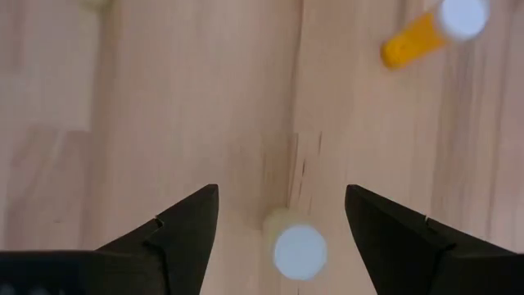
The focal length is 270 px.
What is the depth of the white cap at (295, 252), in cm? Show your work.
True size ≈ 2.6 cm
Endpoints: (273, 252), (326, 252)
Size in pixels = 326 − 273 = 53 px
Distance = focal length × true size / size in pixels = 270 × 2.6 / 53 = 13.2 cm
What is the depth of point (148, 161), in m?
0.18
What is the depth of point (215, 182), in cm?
18.2
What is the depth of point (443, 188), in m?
0.20
